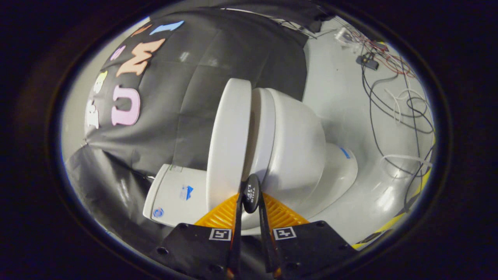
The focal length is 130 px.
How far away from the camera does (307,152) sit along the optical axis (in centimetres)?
15.2

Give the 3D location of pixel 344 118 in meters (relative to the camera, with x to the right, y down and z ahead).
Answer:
(0.352, -0.117, 0.384)

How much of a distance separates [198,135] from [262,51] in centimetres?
65.5

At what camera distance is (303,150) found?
0.490ft

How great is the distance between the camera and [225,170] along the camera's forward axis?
12.6 centimetres

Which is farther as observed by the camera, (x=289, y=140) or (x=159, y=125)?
(x=159, y=125)

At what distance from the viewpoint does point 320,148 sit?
16.3 centimetres

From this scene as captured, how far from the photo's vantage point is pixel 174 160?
26.95 inches

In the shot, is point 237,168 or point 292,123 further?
point 292,123

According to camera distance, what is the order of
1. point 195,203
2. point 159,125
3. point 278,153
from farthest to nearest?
point 159,125, point 195,203, point 278,153

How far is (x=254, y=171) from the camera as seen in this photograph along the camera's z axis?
13.7cm

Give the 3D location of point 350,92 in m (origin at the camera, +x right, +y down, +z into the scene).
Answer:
(0.387, -0.241, 0.348)

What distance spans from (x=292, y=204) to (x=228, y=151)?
13.6 centimetres

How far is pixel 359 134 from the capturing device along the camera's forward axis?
31.3 cm

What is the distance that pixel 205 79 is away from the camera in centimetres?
53.4

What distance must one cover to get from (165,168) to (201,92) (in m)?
0.45

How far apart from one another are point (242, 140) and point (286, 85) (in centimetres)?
66.2

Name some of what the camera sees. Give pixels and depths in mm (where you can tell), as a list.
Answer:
- black cloth wall (187, 97): 552 mm
- yellow strip (393, 221)
- small wired box (367, 61)
- bowl (299, 151): 147 mm
- seat (265, 124): 142 mm
